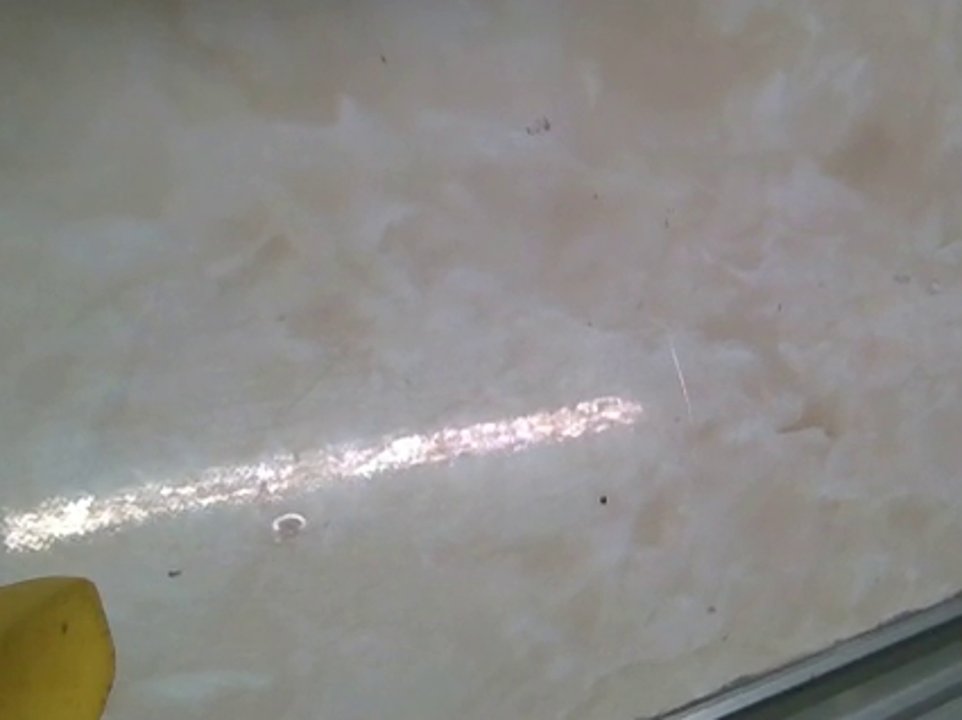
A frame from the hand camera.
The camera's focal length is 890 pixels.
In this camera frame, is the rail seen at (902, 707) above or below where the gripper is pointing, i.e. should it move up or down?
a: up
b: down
b
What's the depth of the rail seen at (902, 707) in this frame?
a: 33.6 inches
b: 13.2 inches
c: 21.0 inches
b
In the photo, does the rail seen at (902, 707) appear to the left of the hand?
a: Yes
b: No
b
